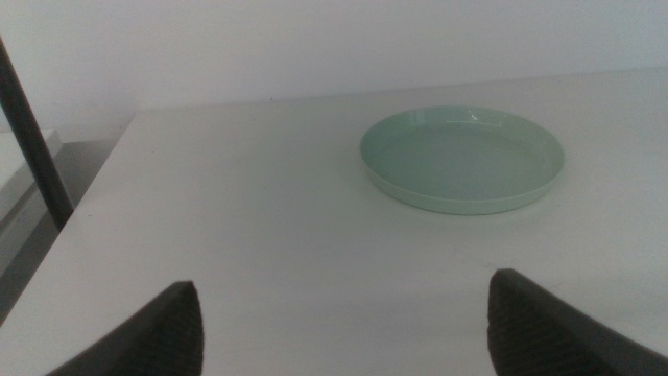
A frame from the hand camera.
The side of the gripper that the green bowl at pixel (460, 160) is on is the right.
The green bowl at pixel (460, 160) appears at a camera distance of 46.5 cm.
The gap between the jaw tips and the dark pole at pixel (17, 110) is about 38.0 cm.
